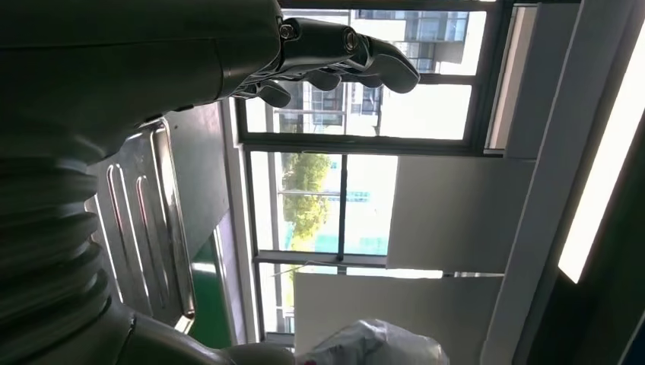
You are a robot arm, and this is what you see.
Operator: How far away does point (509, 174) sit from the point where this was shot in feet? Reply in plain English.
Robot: The camera is 9.8 feet from point (509, 174).
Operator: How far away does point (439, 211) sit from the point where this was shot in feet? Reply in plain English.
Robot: Looks like 10.3 feet.
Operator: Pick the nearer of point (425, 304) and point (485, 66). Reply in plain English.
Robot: Closer: point (485, 66)
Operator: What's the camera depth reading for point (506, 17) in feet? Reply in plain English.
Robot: Approximately 9.0 feet.
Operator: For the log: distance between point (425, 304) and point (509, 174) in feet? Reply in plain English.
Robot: About 4.9 feet, straight-line.
